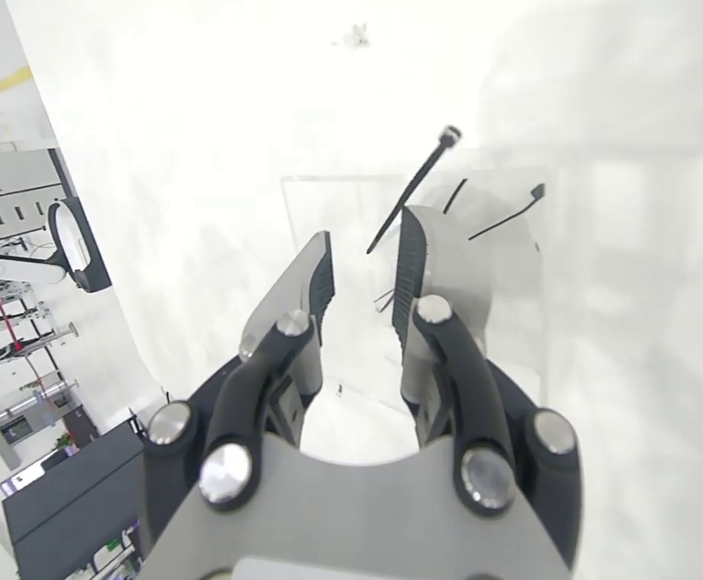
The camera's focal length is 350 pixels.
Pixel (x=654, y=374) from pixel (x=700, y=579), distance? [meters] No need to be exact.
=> 0.08
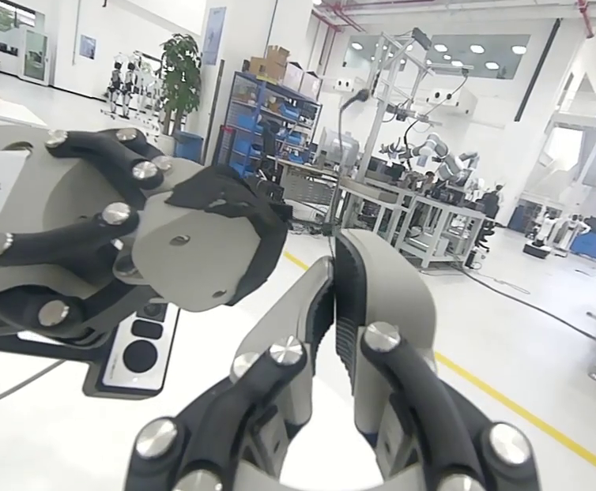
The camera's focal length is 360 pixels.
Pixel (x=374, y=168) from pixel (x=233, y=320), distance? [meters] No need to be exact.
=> 4.07
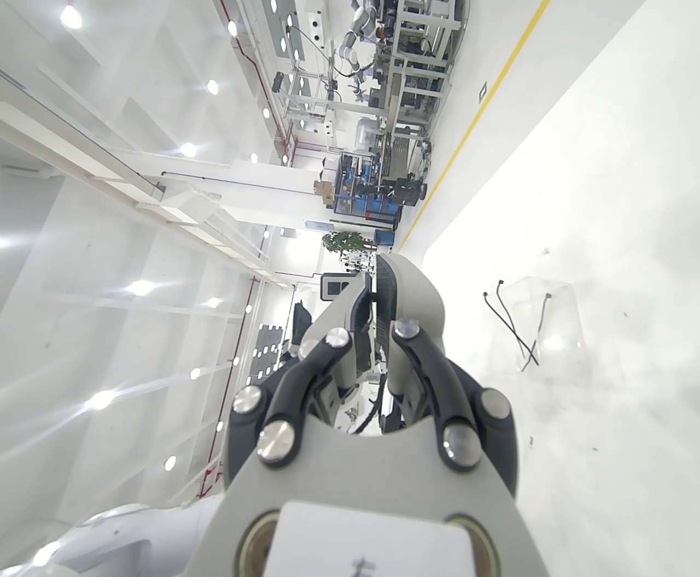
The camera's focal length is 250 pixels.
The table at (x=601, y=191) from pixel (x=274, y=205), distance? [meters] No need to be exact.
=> 5.64
